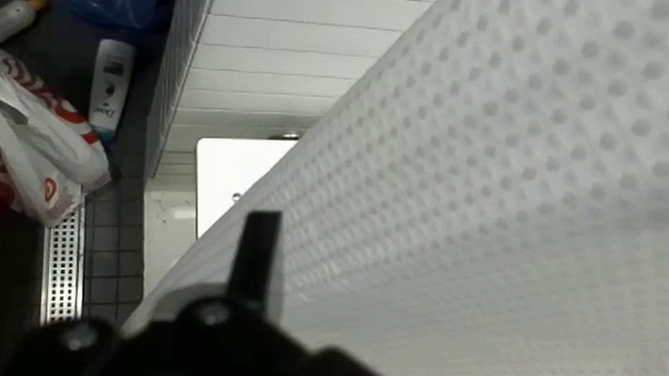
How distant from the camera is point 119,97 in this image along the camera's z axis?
1454mm

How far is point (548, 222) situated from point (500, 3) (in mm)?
59

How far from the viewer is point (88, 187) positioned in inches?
54.08

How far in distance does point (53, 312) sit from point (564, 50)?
1.366 m

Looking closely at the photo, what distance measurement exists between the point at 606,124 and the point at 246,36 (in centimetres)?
67.7

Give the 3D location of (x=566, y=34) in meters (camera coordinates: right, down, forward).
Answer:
(0.051, -0.034, 0.159)

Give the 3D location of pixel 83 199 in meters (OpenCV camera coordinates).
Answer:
(-0.482, 0.022, 1.421)

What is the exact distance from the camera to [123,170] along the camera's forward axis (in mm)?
1476

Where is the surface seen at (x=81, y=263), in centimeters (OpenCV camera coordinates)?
(-48.0, 14.3, 140.9)

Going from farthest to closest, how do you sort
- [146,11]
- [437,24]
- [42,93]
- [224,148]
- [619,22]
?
[146,11], [42,93], [224,148], [437,24], [619,22]

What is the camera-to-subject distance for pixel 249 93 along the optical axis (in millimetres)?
974

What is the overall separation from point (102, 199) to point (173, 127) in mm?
426

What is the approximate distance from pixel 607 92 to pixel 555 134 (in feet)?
0.065

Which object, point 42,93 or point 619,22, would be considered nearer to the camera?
point 619,22

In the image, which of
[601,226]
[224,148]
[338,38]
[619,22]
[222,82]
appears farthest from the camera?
[224,148]

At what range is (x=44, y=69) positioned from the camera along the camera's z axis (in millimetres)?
1461

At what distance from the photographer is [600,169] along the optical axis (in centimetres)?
16.7

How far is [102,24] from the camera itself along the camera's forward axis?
149.6cm

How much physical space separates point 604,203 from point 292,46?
2.286ft

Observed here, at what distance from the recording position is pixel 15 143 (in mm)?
1155

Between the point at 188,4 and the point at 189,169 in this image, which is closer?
the point at 188,4

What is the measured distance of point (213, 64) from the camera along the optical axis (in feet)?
2.869
